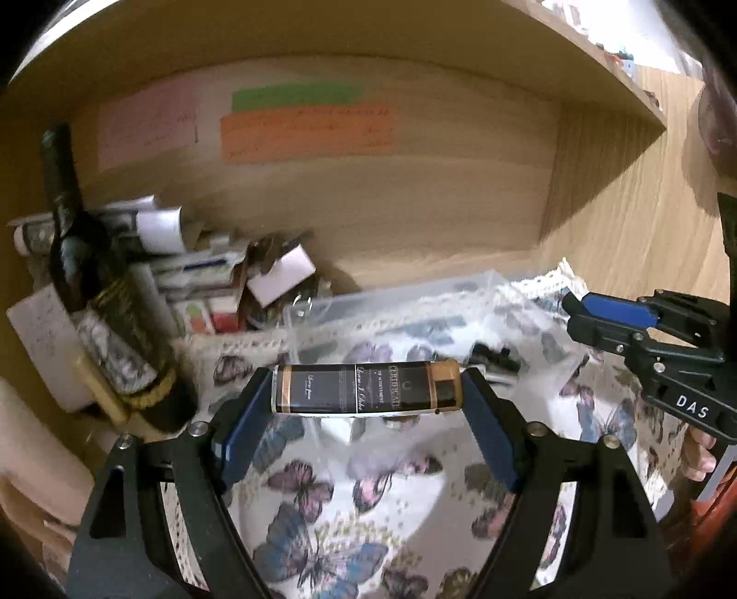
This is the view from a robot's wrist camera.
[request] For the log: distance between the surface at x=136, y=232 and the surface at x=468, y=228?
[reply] 17.1 inches
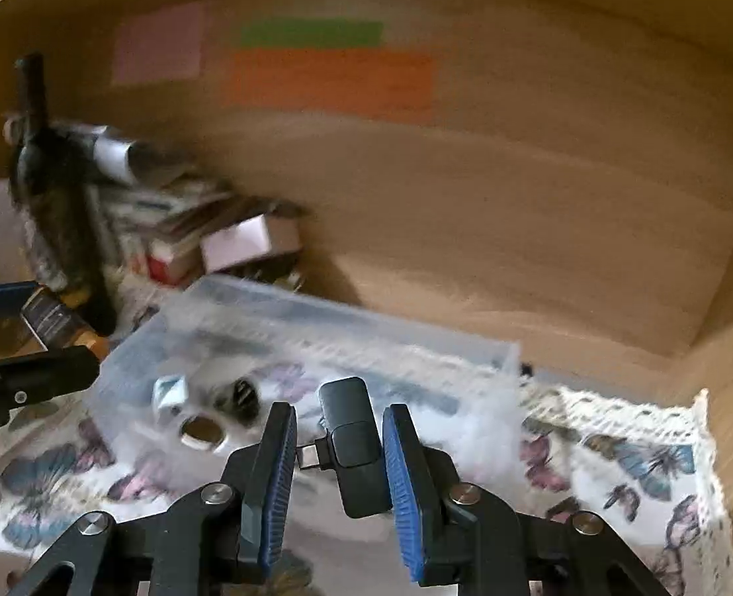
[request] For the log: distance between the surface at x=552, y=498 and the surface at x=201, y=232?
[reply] 14.9 inches
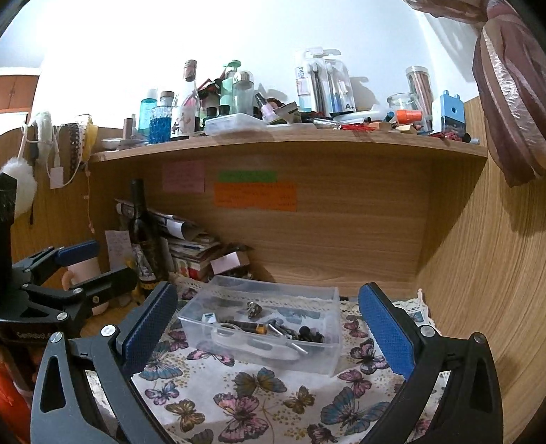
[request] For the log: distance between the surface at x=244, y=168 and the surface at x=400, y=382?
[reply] 21.1 inches
